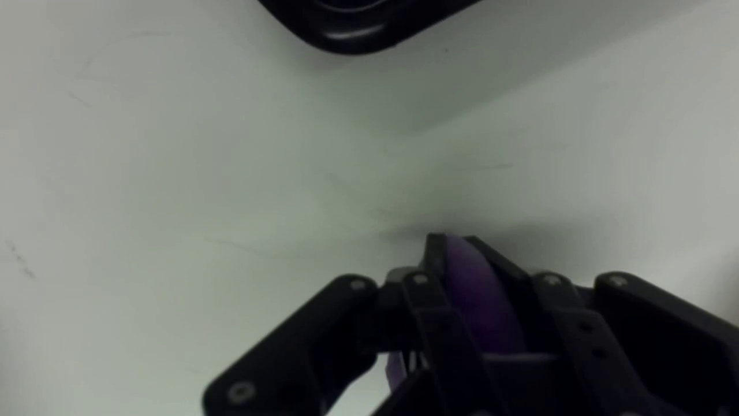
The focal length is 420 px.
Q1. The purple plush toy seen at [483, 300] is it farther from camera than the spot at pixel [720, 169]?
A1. No

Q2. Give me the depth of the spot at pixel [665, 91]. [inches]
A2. 6.1 inches

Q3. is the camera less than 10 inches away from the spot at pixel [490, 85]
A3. Yes

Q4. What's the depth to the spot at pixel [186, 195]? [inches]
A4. 7.9 inches

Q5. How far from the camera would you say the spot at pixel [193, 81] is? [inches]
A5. 7.4 inches

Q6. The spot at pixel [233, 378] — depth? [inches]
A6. 3.5 inches

